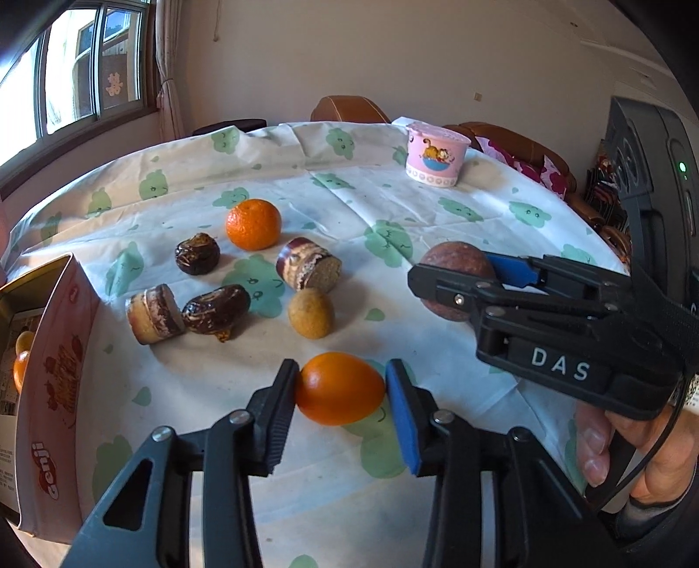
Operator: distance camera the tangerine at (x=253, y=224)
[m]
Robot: 0.191 m
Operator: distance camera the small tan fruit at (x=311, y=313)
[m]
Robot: 0.140 m
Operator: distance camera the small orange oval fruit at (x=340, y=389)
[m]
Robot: 0.099 m
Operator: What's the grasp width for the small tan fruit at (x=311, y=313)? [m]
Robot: 0.025 m
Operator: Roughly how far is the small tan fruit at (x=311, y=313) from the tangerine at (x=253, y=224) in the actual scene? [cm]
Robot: 9.7 cm
